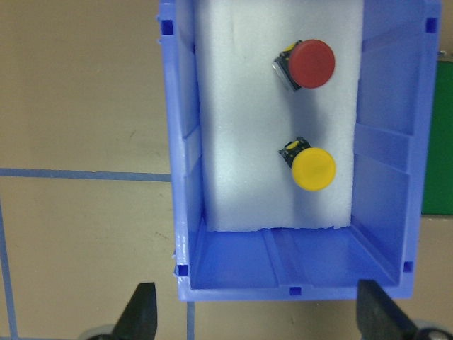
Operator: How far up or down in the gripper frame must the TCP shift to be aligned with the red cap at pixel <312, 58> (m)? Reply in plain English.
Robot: Approximately 0.136 m up.
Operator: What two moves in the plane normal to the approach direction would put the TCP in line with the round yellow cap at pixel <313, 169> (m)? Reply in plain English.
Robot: Move 0.060 m to the right and 0.045 m up to align with the round yellow cap at pixel <313, 169>.
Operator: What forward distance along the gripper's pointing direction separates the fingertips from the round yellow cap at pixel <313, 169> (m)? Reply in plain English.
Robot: About 0.129 m.
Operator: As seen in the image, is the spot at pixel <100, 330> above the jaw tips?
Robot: No.
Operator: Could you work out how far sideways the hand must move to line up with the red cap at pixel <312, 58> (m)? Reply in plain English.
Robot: It's 0.054 m to the right.
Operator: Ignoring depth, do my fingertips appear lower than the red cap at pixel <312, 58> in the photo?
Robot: Yes.
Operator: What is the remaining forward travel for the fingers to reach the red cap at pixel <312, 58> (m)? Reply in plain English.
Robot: 0.121 m forward.
